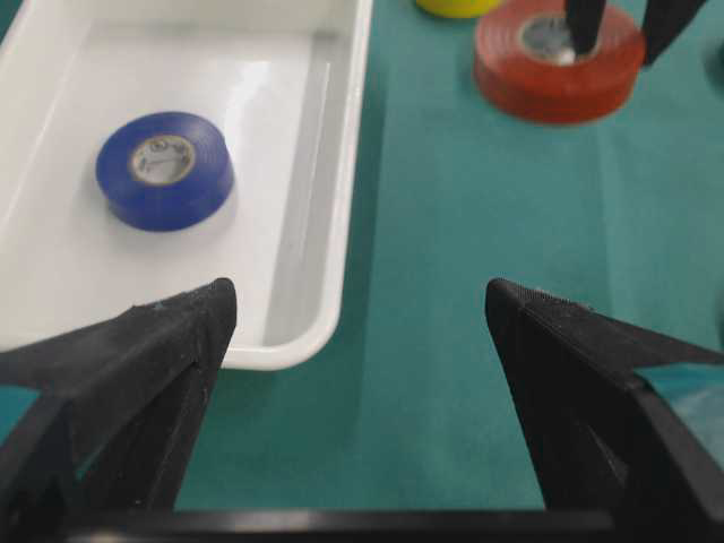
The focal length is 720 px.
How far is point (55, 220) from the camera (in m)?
0.415
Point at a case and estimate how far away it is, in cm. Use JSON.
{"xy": [307, 226], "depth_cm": 40.9}
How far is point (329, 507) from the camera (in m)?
0.326
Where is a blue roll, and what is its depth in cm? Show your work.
Position in the image: (165, 170)
Endpoints: (107, 199), (224, 144)
Apparent size = √((224 - 107)² + (199 - 144)²) = 129 px
True size ≈ 7.2 cm
Depth = focal length · true size / apparent size = 720 · 7.2 / 129 = 40.2 cm
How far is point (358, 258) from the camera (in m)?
0.398
